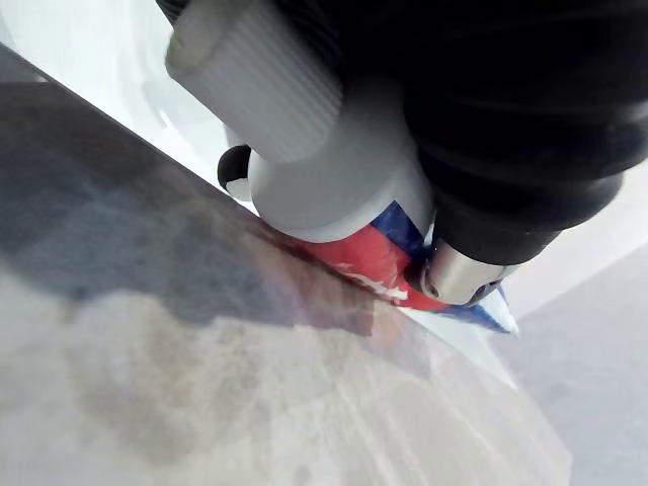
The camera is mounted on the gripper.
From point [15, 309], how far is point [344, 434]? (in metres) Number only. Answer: 0.073
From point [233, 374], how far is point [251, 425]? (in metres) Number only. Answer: 0.010
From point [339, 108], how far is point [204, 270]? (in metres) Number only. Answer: 0.046
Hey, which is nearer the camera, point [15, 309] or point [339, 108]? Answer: point [15, 309]
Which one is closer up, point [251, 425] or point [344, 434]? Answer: point [251, 425]
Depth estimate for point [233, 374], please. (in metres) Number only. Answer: 0.060
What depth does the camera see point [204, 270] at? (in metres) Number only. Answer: 0.070
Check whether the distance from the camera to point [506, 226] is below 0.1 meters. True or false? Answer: True.
